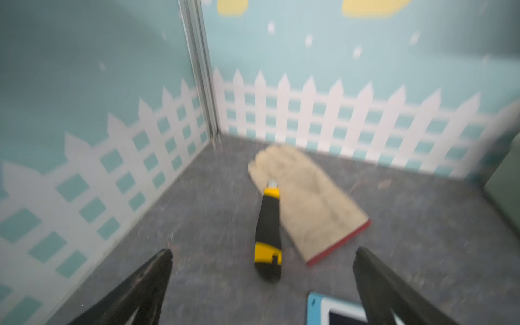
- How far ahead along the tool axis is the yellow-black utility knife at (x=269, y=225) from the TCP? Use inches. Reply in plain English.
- 5.7 in.
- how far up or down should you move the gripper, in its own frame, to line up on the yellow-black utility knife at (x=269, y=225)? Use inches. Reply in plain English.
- You'd move 4.9 in down.
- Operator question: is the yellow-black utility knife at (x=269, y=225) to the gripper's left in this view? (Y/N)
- N
